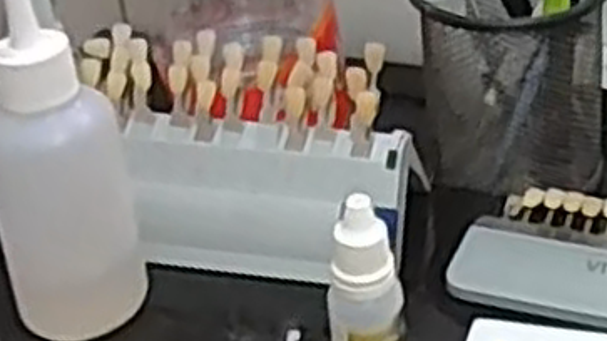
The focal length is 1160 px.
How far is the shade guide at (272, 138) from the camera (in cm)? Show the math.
Edges: (84, 42), (397, 265)
Actual size: about 15.3 cm
Size in pixels = sqrt((397 - 84)^2 + (265 - 42)^2) = 384 px
Depth = focal length * actual size / size in pixels = 1160 * 15.3 / 384 = 46.2 cm
